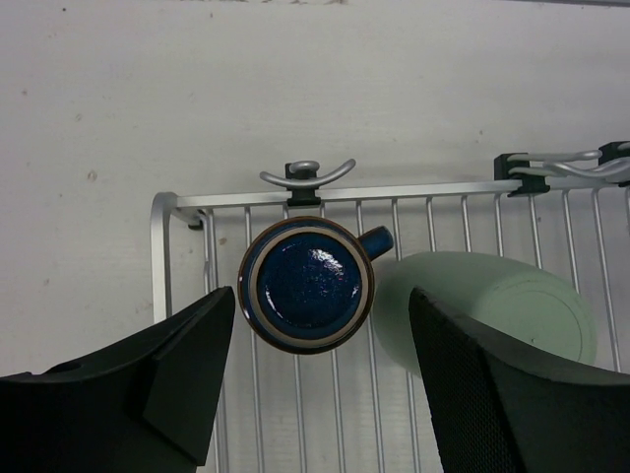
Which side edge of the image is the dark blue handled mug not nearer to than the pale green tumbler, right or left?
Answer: Right
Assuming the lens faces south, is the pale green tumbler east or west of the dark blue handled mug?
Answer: West
